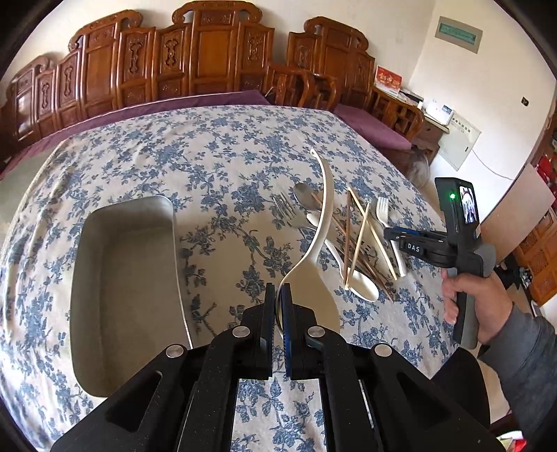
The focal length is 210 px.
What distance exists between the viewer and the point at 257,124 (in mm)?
501

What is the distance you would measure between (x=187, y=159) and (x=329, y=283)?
1.063 ft

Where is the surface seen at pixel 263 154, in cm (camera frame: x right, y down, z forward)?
(-2.9, -16.3, 40.3)

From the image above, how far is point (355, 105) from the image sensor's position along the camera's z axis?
1310 mm

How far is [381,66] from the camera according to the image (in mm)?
1144

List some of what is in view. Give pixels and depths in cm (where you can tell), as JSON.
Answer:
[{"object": "large white spoon", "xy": [322, 223]}, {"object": "metal tray", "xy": [122, 278], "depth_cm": 20.0}]

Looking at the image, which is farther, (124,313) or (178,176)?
(178,176)

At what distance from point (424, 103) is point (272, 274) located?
206.9 centimetres

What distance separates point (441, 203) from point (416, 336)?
173 millimetres

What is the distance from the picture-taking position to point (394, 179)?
1.504 feet

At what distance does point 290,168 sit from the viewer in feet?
1.283

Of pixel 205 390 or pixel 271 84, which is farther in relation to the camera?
pixel 271 84

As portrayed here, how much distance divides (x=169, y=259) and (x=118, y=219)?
88mm

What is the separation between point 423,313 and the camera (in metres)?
0.243

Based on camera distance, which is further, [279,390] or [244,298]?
[244,298]

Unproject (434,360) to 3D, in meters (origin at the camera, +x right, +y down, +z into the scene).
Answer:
(0.214, 0.169, 0.197)

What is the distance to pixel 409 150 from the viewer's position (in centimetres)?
104.7

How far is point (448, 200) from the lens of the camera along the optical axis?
7.09 inches
